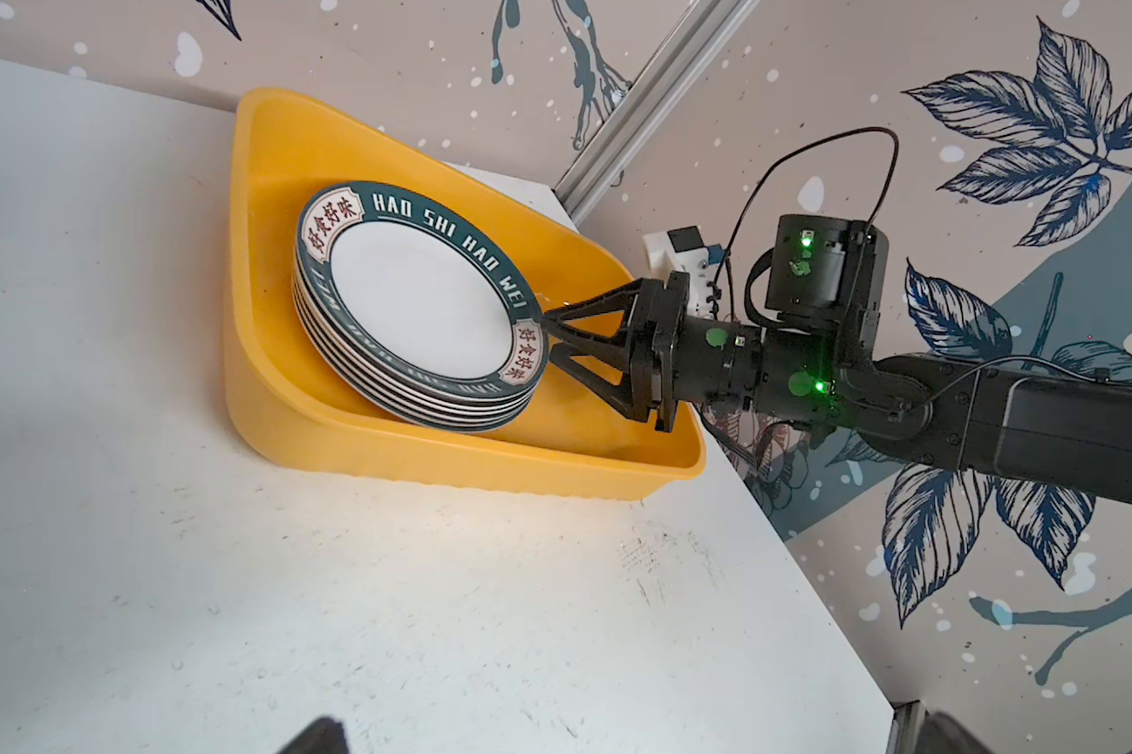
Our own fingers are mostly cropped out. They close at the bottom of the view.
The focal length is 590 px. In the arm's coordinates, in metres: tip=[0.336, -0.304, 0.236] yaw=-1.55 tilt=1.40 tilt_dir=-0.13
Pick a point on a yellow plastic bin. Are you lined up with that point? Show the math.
Yellow plastic bin: pixel (320, 421)
Going straight down, the gripper lands: below the image
Offset right in the image ≈ -0.056 m
Offset up in the image ≈ 0.165 m
Image right, in the arm's axes = (cos(yaw), sin(yaw)) = (cos(-1.55), sin(-1.55)) = (0.021, -1.000)
Image up, in the arm's axes = (-sin(yaw), cos(yaw)) = (1.000, 0.021)
Move = offset right × image right + offset up × image up = -0.056 × (0.021, -1.000) + 0.165 × (1.000, 0.021) = (0.164, 0.059) m
Target = tip + move = (0.336, -0.304) + (0.164, 0.059) = (0.500, -0.245) m
Distance to move = √(0.164² + 0.059²) = 0.174 m
Lined up (within 0.02 m)? 0.174 ≥ 0.02, so no
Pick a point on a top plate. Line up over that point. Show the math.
Top plate: pixel (407, 279)
Going straight down, the gripper lands: below the image
Offset right in the image ≈ -0.050 m
Offset up in the image ≈ 0.334 m
Image right, in the arm's axes = (cos(yaw), sin(yaw)) = (cos(-1.55), sin(-1.55)) = (0.021, -1.000)
Image up, in the arm's axes = (-sin(yaw), cos(yaw)) = (1.000, 0.021)
Move = offset right × image right + offset up × image up = -0.050 × (0.021, -1.000) + 0.334 × (1.000, 0.021) = (0.333, 0.057) m
Target = tip + move = (0.336, -0.304) + (0.333, 0.057) = (0.669, -0.247) m
Distance to move = √(0.333² + 0.057²) = 0.338 m
Already lined up (within 0.02 m)? 0.338 ≥ 0.02, so no
